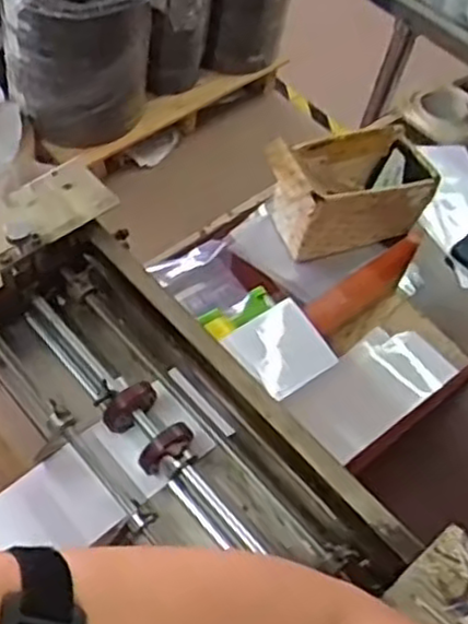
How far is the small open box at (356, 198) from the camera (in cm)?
90.1
